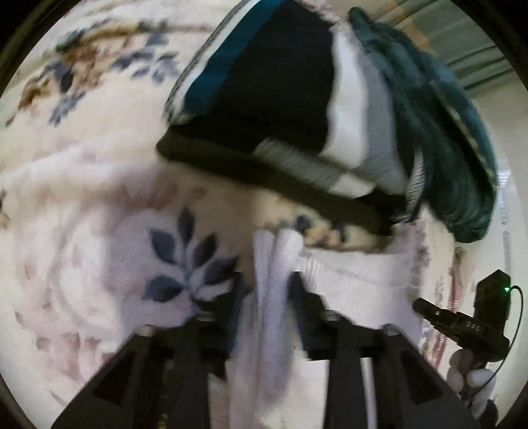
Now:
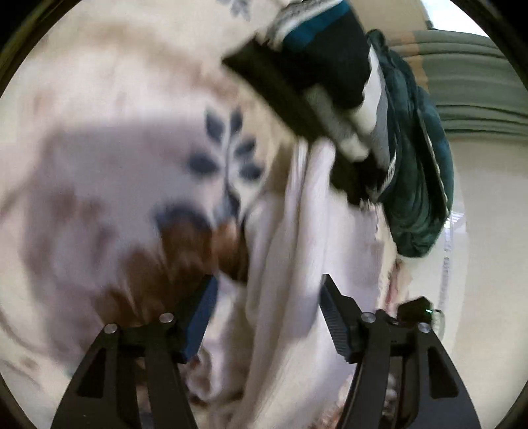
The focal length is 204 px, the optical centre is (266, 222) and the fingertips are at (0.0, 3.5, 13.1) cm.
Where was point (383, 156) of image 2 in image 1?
[393, 180]
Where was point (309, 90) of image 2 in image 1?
[259, 146]
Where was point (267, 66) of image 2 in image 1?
[194, 140]
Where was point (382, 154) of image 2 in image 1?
[390, 180]
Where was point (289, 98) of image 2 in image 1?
[245, 159]
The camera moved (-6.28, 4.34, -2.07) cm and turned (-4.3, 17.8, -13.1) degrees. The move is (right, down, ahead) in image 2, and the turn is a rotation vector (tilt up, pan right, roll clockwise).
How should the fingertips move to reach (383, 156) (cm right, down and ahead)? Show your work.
Match in image 1: (393, 180)
Lens distortion: too large to triangulate
Depth by eye ≈ 18.5 cm
Right of the camera ≈ 12.7 cm
Down from the camera ≈ -7.2 cm
From the fingertips = (right, down, depth) - fingertips = (12.7, -7.2, 18.5) - (0.0, 3.5, 13.1) = (12.7, -10.7, 5.4) cm
Between the fingers? no
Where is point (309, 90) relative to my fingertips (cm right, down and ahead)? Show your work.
Match in image 1: (259, 146)
Lens distortion: too large to triangulate
Depth by eye ≈ 13.5 cm
Right of the camera ≈ 3.4 cm
Down from the camera ≈ -10.6 cm
From the fingertips = (right, down, depth) - fingertips = (3.4, -10.6, 13.5) - (0.0, 3.5, 13.1) = (3.4, -14.1, 0.4) cm
Between the fingers? no
